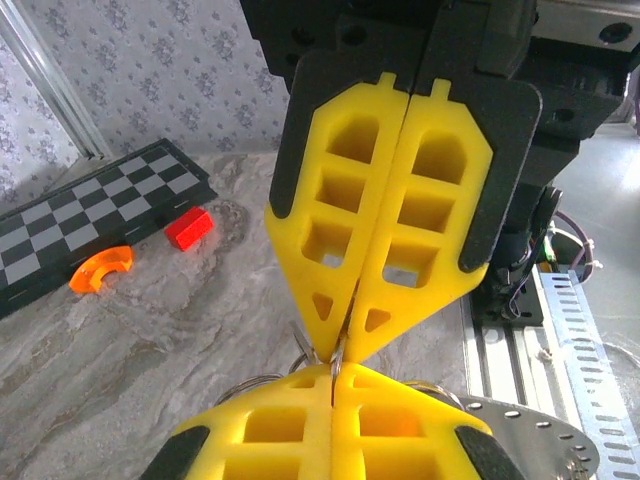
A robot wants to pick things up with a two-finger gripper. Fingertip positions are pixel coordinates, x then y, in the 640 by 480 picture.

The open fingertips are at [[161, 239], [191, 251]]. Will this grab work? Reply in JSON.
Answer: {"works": true}

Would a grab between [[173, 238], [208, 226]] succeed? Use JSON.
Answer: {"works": false, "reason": "too_narrow"}

